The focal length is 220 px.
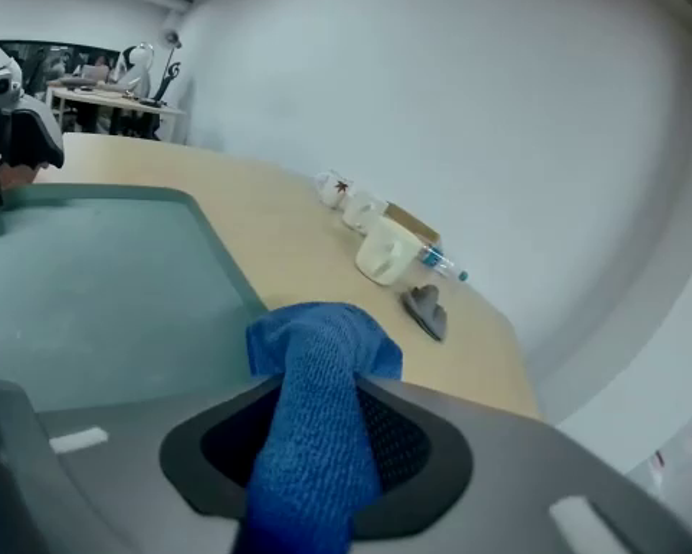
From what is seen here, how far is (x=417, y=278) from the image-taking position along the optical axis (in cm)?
48.6

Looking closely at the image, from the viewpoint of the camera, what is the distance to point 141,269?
0.135m

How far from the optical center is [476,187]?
28.05 inches

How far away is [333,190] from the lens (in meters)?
0.582

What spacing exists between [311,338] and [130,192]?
283mm

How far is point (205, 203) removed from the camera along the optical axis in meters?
0.270

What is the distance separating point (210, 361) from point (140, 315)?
6.1 centimetres

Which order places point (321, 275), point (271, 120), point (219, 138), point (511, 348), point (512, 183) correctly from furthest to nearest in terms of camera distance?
point (219, 138) → point (271, 120) → point (512, 183) → point (511, 348) → point (321, 275)

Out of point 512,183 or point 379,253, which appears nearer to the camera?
point 379,253

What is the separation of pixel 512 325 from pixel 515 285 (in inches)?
5.73

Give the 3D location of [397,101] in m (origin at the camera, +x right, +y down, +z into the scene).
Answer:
(0.242, -0.753, 0.779)

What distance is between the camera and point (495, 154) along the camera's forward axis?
64.9 centimetres

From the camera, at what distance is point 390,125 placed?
0.823m

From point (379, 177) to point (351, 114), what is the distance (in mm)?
369

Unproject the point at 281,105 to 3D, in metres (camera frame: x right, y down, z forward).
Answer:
(-0.389, -1.092, 1.118)

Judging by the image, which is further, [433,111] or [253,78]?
[253,78]

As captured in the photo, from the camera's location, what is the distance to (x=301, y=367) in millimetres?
87

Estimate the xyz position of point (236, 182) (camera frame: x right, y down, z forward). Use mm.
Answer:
(-227, -200, 397)

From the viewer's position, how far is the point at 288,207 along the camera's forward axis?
1.393ft

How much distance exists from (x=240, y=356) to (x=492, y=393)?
341mm

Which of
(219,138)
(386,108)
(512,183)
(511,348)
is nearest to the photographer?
(511,348)

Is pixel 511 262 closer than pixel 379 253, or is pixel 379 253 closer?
pixel 379 253

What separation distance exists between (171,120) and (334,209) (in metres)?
2.896
